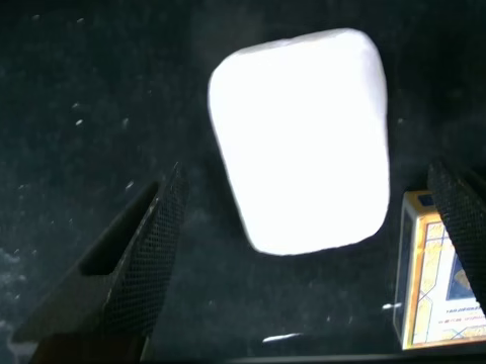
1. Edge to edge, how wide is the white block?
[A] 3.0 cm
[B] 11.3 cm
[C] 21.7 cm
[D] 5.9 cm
[D]
